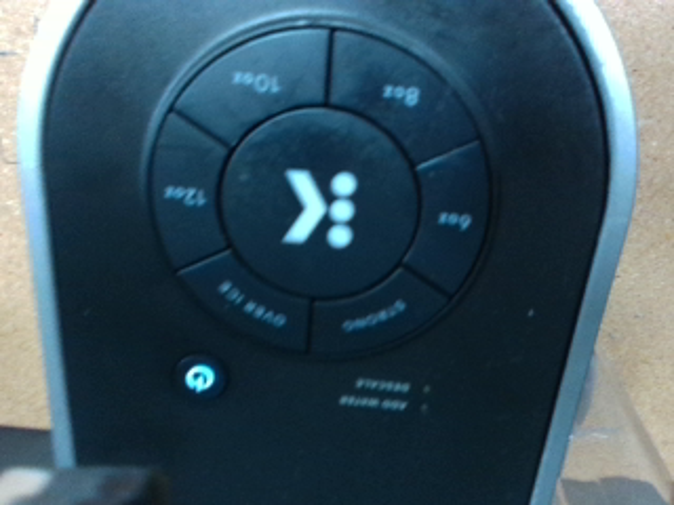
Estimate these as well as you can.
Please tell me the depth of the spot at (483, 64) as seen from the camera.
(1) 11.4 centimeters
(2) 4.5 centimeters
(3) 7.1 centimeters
1

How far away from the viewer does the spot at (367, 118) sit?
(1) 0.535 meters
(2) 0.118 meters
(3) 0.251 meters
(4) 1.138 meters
2

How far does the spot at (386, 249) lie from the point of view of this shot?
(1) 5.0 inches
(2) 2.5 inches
1

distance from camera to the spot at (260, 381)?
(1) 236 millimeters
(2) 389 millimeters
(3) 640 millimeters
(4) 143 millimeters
4

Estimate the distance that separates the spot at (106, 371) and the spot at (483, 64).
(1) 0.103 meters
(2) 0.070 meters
1

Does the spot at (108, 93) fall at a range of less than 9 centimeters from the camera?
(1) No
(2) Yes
1

